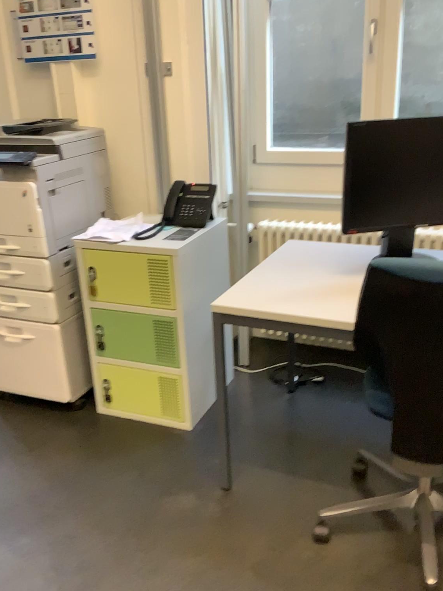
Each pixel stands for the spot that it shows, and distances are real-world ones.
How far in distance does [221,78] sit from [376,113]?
0.75 metres

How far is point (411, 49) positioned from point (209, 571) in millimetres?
3891

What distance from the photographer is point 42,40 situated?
2.91 meters

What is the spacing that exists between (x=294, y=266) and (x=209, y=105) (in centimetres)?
107

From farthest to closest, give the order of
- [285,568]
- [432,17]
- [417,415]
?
[432,17], [285,568], [417,415]

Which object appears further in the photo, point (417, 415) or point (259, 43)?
point (259, 43)

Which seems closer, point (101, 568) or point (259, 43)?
point (101, 568)

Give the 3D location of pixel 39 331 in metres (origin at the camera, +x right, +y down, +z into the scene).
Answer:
(-0.79, 0.15, 2.71)

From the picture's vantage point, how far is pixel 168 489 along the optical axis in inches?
90.0

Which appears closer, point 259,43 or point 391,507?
point 391,507

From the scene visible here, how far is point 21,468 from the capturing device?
7.98 feet

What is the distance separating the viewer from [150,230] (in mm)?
2632

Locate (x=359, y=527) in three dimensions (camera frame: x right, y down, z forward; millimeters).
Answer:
(450, 759, 2036)

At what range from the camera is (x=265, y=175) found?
10.7 feet

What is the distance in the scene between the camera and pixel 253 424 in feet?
8.75

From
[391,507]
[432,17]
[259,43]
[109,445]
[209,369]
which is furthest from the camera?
[432,17]

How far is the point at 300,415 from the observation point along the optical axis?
272cm

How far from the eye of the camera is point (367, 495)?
7.14ft

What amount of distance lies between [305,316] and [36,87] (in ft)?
6.53

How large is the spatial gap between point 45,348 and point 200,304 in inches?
28.3

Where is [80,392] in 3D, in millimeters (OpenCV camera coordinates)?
(-656, 450, 2886)

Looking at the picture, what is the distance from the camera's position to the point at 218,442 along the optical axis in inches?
101

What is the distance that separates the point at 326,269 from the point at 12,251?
51.1 inches
